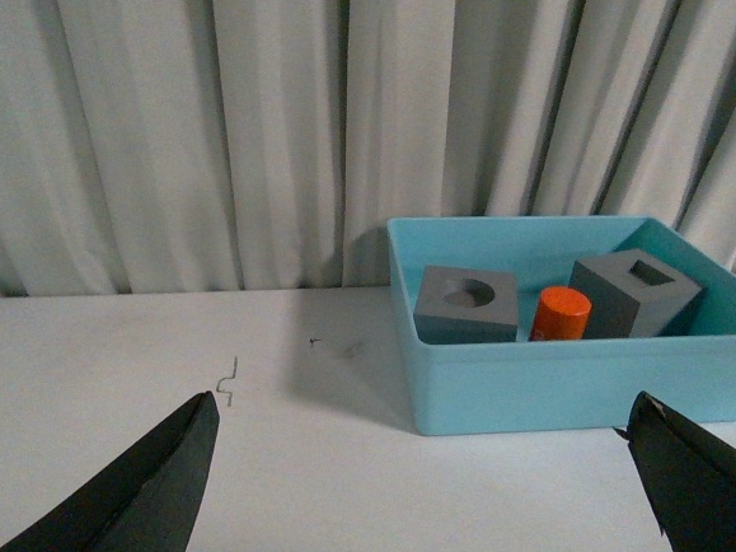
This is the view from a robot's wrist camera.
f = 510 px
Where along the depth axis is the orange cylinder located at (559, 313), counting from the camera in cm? Roughly 44.9 centimetres.
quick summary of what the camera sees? A light blue bin holding two grey blocks with recesses and an orange cylinder sits on a white table in front of a pale curtain, with dark gripper fingers at the lower edges.
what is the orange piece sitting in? the blue bin
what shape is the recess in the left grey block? The recess in the left grey block is round.
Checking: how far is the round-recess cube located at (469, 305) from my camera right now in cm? Roughly 47.3 centimetres.
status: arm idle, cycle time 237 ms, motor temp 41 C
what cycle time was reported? The reported cycle time is 237 ms.
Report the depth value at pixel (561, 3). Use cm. Roughly 49.7 centimetres.
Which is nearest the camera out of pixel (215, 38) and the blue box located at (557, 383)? The blue box located at (557, 383).
